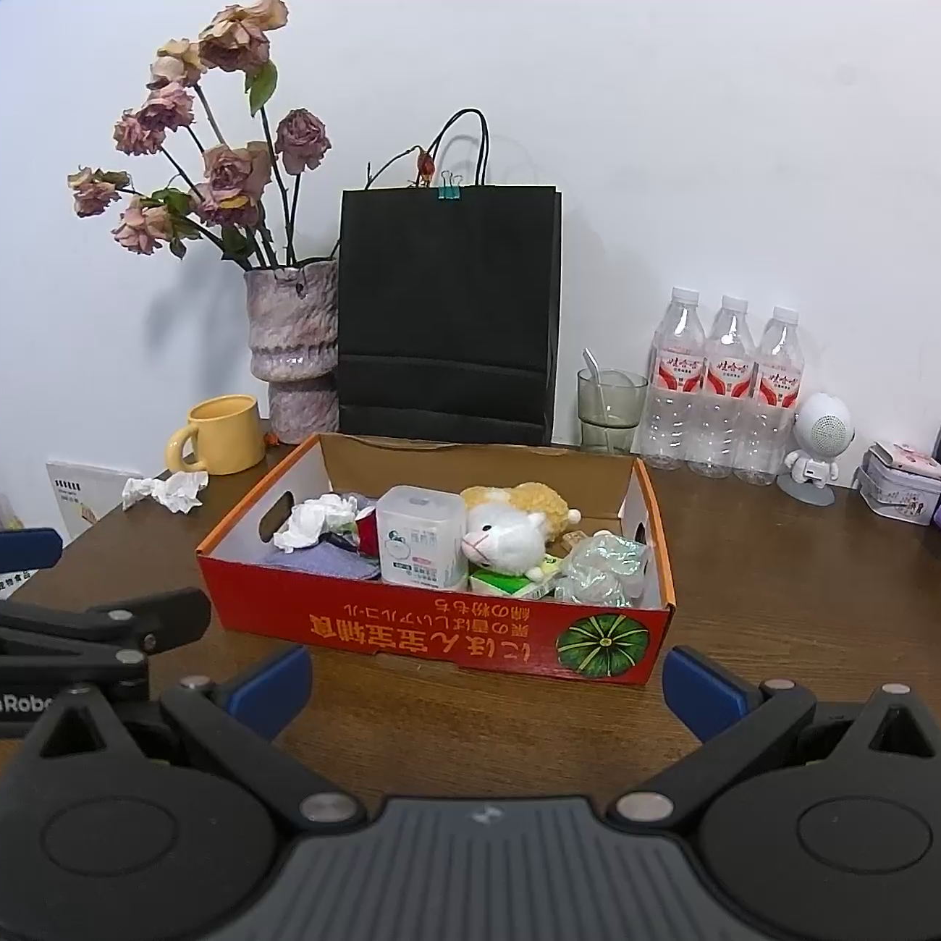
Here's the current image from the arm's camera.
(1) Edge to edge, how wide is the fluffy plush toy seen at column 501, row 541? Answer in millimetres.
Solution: About 59 millimetres.
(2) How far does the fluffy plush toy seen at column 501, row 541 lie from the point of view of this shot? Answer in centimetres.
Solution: That's 38.8 centimetres.
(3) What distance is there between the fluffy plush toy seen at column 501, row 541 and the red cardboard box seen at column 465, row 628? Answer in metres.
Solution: 0.077 metres
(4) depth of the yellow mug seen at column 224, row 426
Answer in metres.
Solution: Somewhere near 0.588 metres.
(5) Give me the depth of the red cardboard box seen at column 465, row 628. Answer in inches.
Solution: Depth: 13.4 inches.
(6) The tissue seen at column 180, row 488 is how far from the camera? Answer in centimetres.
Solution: 55.1 centimetres, roughly.
